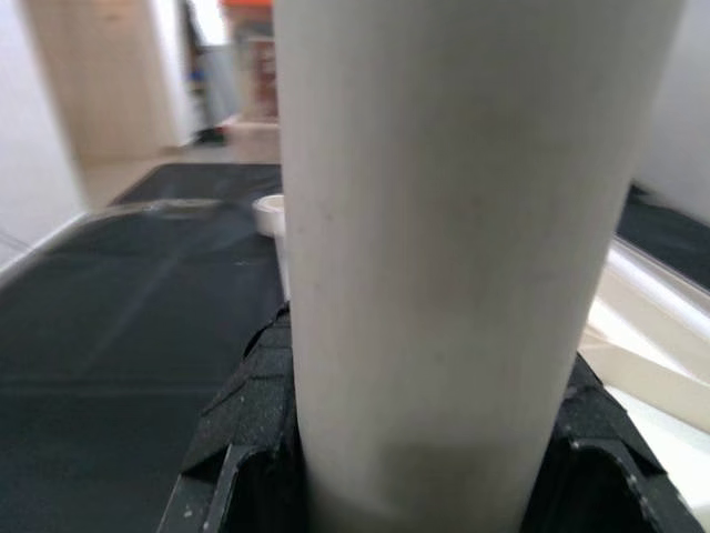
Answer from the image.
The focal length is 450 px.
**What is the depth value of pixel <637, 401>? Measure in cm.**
27.8 centimeters.

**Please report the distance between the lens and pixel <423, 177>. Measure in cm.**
4.6 centimeters.

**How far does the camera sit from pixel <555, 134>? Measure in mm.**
44 millimeters.

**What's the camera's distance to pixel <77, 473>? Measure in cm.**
23.5 centimeters.

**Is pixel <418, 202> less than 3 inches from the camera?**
Yes.

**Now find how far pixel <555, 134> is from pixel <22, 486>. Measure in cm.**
29.6 centimeters.

